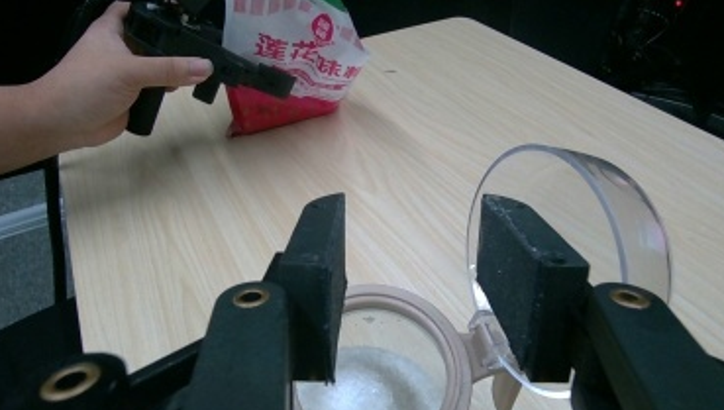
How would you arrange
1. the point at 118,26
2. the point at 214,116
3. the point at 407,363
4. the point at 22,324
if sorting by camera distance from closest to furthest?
1. the point at 407,363
2. the point at 118,26
3. the point at 22,324
4. the point at 214,116

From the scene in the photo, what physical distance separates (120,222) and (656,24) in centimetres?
198.9

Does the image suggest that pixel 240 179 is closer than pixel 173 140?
Yes

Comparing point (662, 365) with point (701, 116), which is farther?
point (701, 116)

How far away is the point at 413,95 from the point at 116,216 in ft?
1.090

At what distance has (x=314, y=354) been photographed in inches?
2.98

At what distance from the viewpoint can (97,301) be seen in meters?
0.302

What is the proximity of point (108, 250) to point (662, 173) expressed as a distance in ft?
1.609

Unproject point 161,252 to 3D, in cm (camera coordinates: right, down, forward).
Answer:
(-15.4, 3.6, 33.3)

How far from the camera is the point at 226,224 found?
0.353 m

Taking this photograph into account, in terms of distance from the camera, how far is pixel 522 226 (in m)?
0.085

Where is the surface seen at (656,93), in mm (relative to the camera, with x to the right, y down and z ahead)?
(1160, -441, 1626)

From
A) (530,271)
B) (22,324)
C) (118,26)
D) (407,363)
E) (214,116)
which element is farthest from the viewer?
(214,116)

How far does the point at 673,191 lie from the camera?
14.81 inches

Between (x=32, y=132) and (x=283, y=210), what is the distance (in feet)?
0.618

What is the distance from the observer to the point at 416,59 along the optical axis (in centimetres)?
57.0

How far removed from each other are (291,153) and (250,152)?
4.2cm

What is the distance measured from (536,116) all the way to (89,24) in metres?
0.431

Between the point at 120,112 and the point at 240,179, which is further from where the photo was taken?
the point at 240,179

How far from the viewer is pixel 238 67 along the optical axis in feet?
1.147

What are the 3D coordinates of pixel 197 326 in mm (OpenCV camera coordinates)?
(-109, 81, 286)

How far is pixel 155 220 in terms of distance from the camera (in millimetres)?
357

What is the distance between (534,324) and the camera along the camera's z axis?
2.95 inches
